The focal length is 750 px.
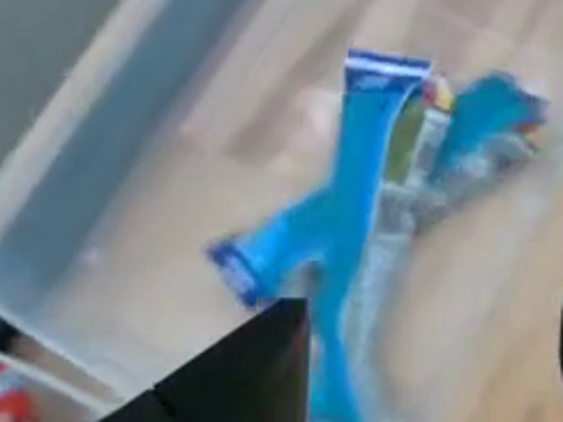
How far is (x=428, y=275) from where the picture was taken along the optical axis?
0.279 m

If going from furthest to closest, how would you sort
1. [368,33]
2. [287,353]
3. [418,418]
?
[368,33] → [418,418] → [287,353]

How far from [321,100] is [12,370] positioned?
0.150 m

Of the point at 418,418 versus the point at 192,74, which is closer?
the point at 418,418

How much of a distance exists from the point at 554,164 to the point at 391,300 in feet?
0.277

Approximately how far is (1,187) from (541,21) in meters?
0.229

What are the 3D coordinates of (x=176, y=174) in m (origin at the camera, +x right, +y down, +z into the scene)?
(-0.040, -0.015, 0.303)

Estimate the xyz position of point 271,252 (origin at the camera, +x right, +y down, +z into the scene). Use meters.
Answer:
(-0.003, 0.015, 0.277)

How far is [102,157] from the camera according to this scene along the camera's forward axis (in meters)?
0.309

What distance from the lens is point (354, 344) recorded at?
0.274 m

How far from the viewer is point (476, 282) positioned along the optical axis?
276 mm

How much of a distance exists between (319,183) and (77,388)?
4.63 inches

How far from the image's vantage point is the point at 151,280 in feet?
0.960

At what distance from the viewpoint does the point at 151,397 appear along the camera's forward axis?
0.076 metres

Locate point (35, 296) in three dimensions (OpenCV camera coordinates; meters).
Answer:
(-0.092, 0.032, 0.296)

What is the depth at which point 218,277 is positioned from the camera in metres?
0.290

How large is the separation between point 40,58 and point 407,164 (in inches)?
44.65

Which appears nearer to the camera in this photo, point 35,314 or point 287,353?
point 287,353

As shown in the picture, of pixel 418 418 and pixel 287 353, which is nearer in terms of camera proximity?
pixel 287 353

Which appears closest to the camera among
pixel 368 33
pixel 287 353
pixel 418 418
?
pixel 287 353

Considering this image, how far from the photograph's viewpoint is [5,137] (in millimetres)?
1264

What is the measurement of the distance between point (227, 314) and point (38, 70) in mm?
1109

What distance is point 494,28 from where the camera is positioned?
30.4cm
